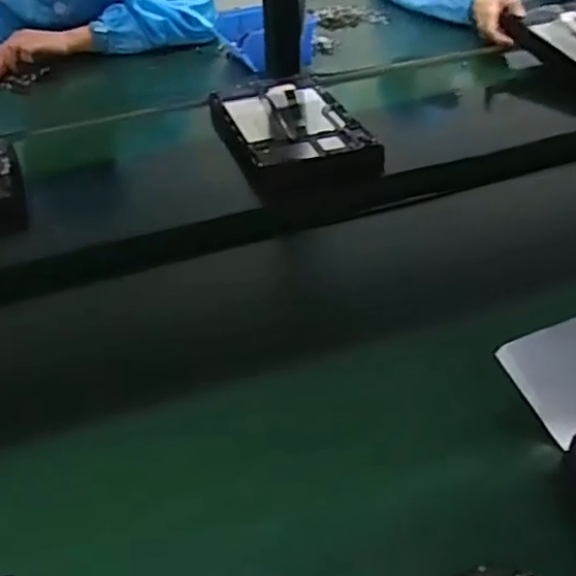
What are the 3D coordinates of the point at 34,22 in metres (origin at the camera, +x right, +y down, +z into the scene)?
(-0.434, -0.456, 1.093)

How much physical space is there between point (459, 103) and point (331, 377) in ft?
3.80

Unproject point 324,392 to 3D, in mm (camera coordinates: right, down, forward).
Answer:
(29, 84, 517)

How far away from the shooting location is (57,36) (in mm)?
1001

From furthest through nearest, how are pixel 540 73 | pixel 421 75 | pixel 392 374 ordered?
pixel 421 75 > pixel 540 73 > pixel 392 374

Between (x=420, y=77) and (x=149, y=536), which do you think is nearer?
(x=149, y=536)

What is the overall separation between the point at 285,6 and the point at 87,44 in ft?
1.15

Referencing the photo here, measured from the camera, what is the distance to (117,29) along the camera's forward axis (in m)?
1.04

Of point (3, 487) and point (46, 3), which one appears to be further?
point (46, 3)

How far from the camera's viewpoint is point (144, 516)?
0.46m

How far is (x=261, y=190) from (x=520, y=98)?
49.6cm

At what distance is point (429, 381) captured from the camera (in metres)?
0.50

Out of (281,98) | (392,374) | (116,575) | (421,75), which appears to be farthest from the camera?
(421,75)

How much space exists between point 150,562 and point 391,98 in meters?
1.38

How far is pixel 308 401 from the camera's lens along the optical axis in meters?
0.52

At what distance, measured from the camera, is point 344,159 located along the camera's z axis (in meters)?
0.76

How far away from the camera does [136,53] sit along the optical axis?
1070 mm

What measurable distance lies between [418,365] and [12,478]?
316mm

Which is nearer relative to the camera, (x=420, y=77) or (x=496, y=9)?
(x=496, y=9)

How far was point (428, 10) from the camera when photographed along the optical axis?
3.762ft

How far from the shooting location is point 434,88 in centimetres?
152.9

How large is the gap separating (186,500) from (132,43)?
830 mm

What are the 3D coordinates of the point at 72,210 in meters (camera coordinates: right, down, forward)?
(-0.334, -0.121, 0.994)
